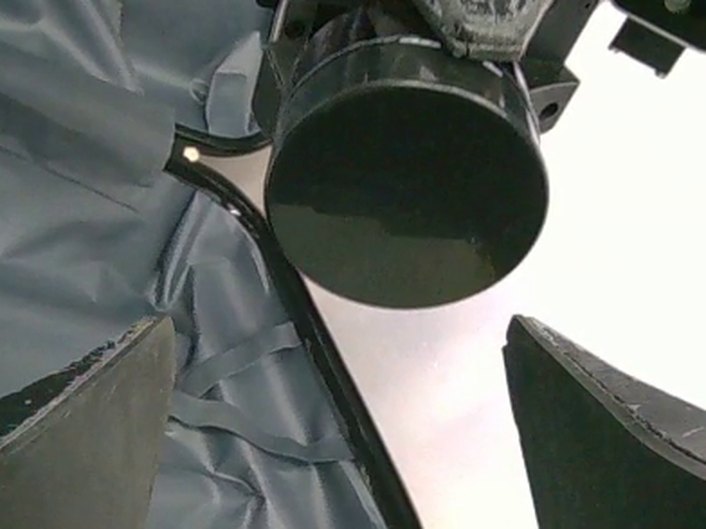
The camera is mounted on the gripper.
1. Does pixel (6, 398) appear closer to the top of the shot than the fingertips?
No.
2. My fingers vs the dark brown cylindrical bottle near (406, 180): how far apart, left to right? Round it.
Roughly 0.01 m to the right for the dark brown cylindrical bottle near (406, 180).
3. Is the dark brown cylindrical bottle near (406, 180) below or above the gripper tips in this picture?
The dark brown cylindrical bottle near (406, 180) appears above the gripper tips in the picture.
